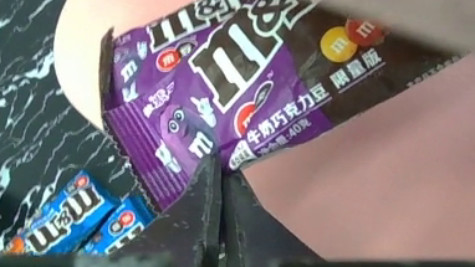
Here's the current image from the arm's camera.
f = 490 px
Question: Cropping away the half of the image with the blue packet @ <75, 214>, which half would be kept, right or left?
Answer: Right.

Question: To get rid of the blue packet @ <75, 214> with a single half-width crop, which side should I cut away, right or left?
Answer: Left.

